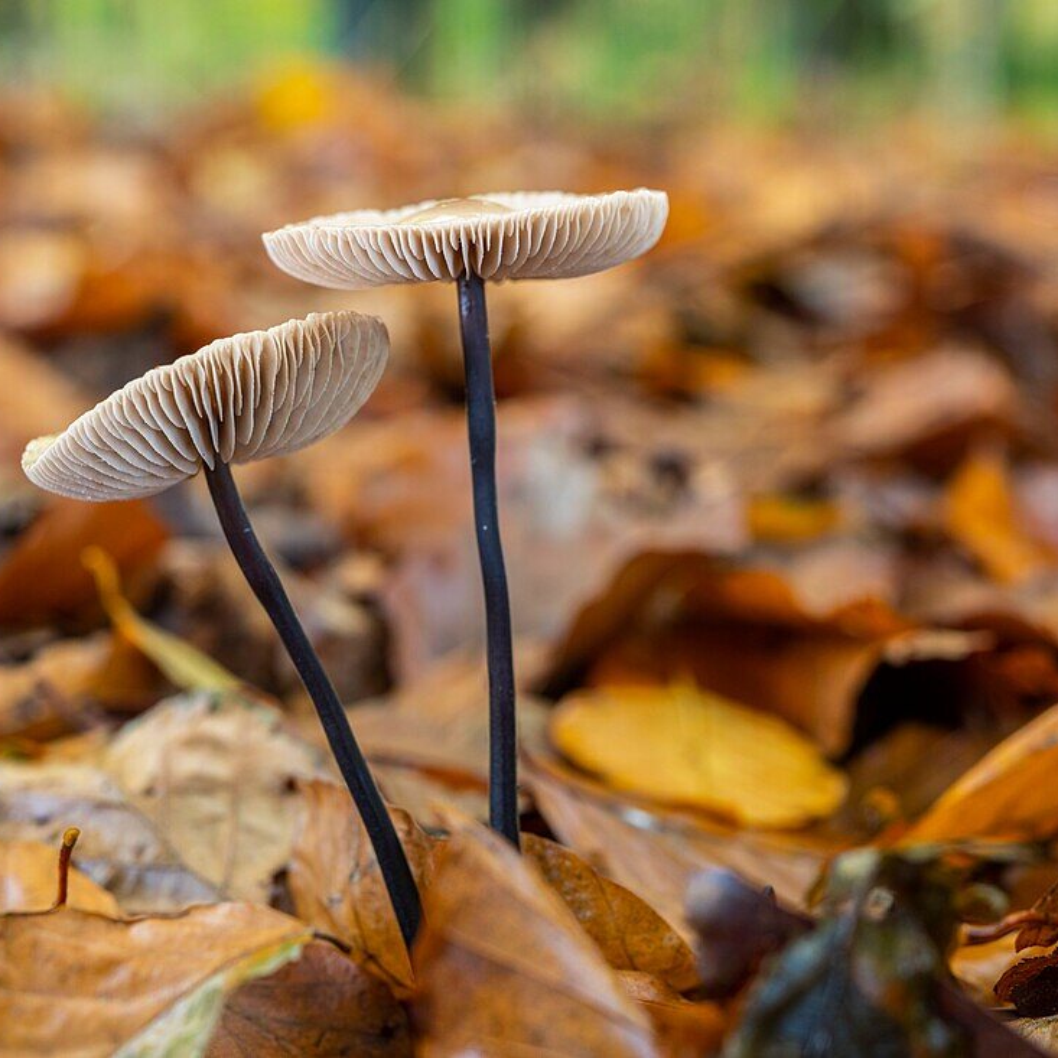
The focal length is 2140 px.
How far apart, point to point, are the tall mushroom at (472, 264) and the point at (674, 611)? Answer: About 13.0 centimetres
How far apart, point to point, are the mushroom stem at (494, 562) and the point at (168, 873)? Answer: About 6.6 centimetres
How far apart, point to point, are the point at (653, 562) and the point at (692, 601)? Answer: About 1.9 centimetres
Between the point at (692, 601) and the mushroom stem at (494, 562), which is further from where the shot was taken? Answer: The point at (692, 601)
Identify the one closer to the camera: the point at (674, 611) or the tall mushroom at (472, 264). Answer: The tall mushroom at (472, 264)
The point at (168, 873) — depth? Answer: About 28.7 centimetres
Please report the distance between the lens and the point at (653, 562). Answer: About 36.0 centimetres
